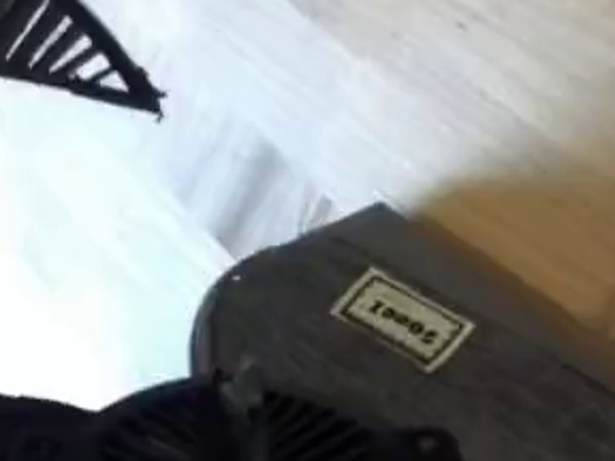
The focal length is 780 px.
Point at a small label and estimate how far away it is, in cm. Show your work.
Position in the image: (400, 316)
Edges: (350, 285), (455, 351)
Size in pixels = √((455 − 350)² + (351 − 285)²) = 124 px
Real size ≈ 3.6 cm
Depth = focal length × real size / size in pixels = 780 × 3.6 / 124 = 22.6 cm
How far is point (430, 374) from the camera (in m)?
0.220
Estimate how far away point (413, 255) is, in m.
0.246
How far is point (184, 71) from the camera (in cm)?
32.6
